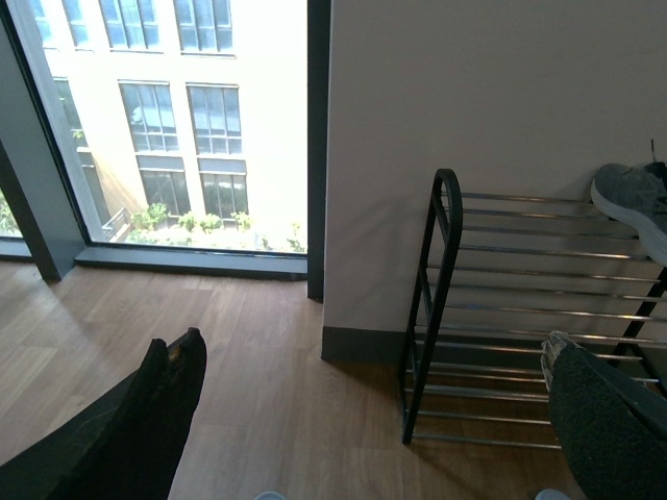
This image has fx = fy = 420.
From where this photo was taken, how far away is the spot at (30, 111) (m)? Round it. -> About 1.09 m from the camera.
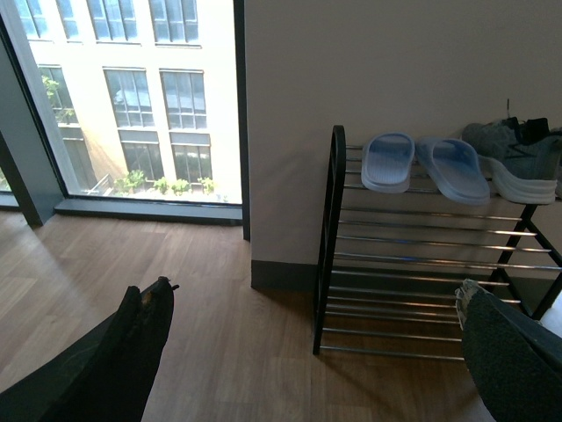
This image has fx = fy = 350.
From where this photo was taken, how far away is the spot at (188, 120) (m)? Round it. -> About 1.24 m from the camera.
